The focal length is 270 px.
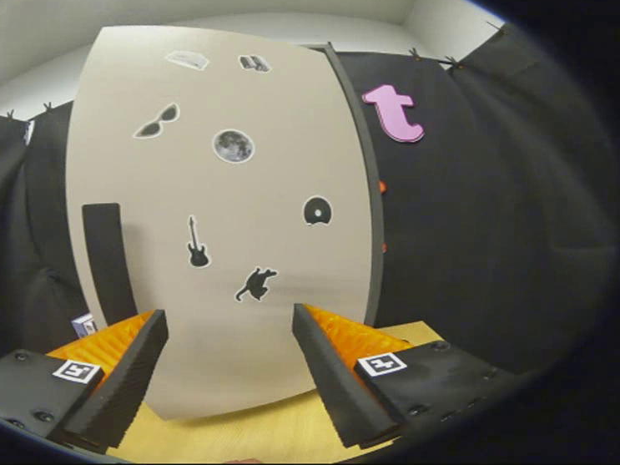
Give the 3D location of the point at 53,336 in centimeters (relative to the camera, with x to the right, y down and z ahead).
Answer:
(-106.0, 57.2, 72.0)

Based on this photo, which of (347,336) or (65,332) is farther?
(65,332)

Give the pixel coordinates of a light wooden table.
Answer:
(262, 434)

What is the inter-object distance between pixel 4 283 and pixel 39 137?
817 mm

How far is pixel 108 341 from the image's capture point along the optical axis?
87 millimetres

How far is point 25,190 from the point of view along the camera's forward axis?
69.6 cm

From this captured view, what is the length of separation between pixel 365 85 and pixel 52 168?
1.366m

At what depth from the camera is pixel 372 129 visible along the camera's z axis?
91.5 centimetres

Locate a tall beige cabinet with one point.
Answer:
(229, 217)

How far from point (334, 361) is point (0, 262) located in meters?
1.319

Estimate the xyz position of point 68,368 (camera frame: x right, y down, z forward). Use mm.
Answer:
(-74, 56, 53)

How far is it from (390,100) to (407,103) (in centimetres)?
7.6

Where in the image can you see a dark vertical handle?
(108, 263)

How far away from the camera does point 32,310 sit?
0.667 metres

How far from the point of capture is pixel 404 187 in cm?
93.5

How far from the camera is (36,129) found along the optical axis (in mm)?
712

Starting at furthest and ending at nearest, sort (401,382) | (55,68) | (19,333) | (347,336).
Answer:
(55,68), (19,333), (347,336), (401,382)

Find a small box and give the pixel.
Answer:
[84, 325]

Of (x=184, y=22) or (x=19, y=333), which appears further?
(x=184, y=22)

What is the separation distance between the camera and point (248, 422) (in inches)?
16.07

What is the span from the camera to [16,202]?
0.651 meters
